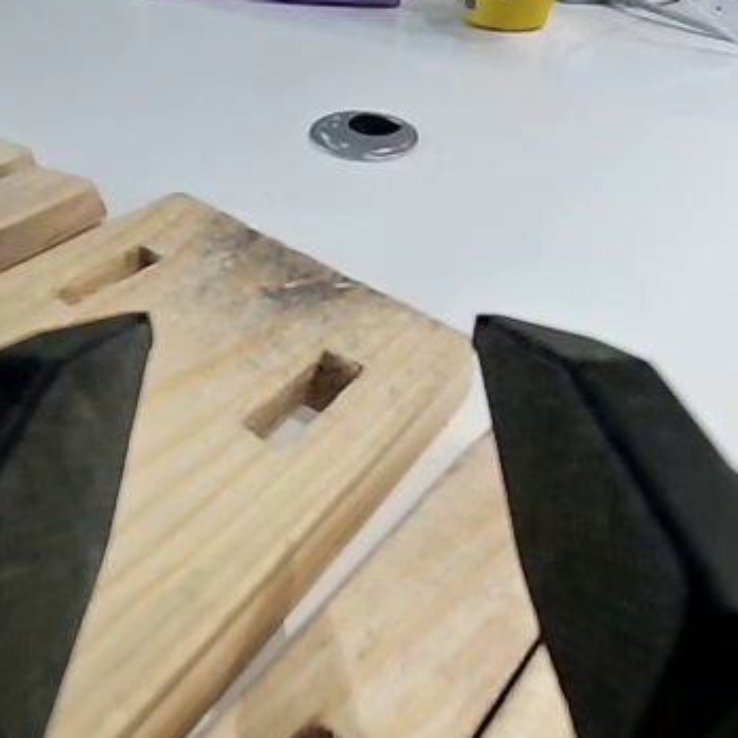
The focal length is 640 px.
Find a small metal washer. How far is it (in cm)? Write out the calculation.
Location: (373, 138)
Opposite edges: (311, 137), (417, 137)
Apparent size = 417 - 311 = 106 px
Real size ~ 5.6 cm
Depth = focal length * real size / apparent size = 640 * 5.6 / 106 = 33.8 cm
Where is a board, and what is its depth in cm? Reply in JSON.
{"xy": [381, 694], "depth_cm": 11.7}
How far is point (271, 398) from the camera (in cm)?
17.0
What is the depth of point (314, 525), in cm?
14.2
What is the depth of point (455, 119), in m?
0.370
